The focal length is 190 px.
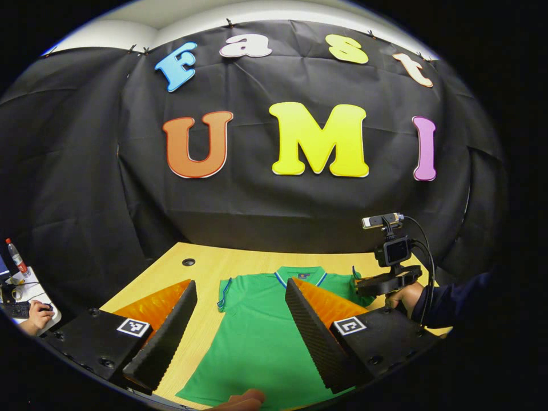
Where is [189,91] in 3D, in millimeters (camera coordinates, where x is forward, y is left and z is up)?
(546, 315, 534)

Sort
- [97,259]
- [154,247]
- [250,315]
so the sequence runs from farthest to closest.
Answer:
[154,247] → [97,259] → [250,315]

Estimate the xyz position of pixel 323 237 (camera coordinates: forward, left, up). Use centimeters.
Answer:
(66.1, -19.1, -13.5)

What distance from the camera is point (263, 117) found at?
56.7 centimetres

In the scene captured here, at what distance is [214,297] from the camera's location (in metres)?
0.43

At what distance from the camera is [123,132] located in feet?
1.66

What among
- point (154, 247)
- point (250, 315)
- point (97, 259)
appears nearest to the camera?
point (250, 315)

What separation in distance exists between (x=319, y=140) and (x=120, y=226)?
2.941 ft

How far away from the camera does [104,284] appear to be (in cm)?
48.9

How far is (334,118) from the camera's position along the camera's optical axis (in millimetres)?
541

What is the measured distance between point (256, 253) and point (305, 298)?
0.59 metres

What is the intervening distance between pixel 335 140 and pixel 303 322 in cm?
60.0

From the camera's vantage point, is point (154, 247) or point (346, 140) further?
point (154, 247)

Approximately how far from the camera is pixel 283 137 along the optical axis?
0.57m

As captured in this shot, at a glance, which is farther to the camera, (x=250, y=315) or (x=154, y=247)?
(x=154, y=247)

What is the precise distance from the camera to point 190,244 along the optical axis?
0.71 m

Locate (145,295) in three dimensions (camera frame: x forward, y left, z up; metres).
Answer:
(0.373, 0.365, -0.307)

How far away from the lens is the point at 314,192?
60.5 centimetres

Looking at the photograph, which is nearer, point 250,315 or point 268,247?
point 250,315

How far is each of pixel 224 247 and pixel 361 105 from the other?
83.5 centimetres

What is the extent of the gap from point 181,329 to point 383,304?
20.95 inches

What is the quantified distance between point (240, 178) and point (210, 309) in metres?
0.48

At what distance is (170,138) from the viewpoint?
0.59m
